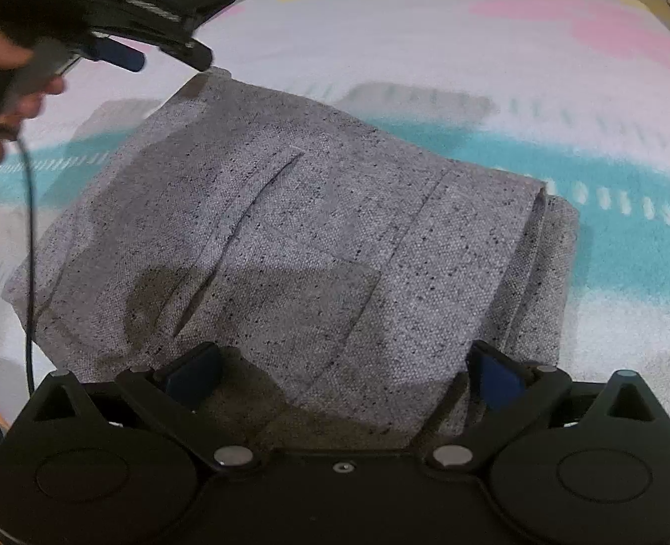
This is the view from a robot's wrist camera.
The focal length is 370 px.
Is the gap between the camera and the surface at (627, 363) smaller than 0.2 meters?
Yes.
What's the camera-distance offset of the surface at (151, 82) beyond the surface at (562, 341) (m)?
0.22
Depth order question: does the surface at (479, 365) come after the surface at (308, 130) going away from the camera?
No.
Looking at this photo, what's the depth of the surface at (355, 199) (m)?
0.15
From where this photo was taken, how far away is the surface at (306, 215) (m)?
0.15
